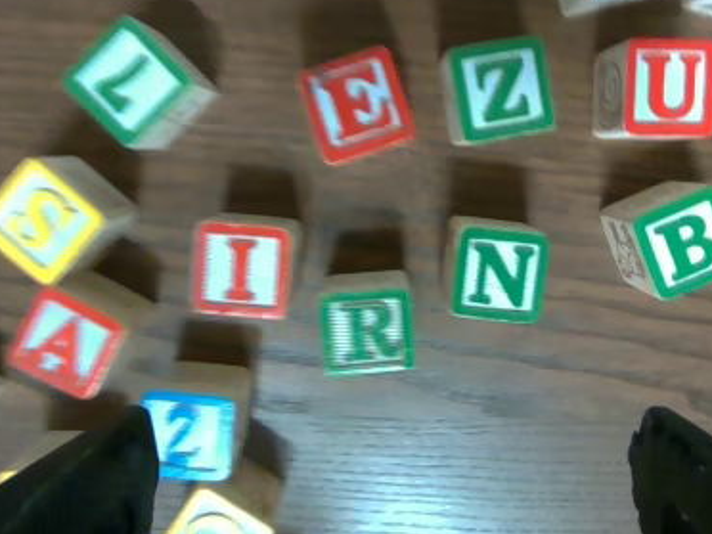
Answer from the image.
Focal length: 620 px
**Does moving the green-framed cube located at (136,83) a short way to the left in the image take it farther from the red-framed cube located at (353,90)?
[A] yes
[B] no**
[A] yes

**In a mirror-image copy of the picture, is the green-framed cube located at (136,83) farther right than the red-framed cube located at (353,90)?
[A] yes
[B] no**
[A] yes

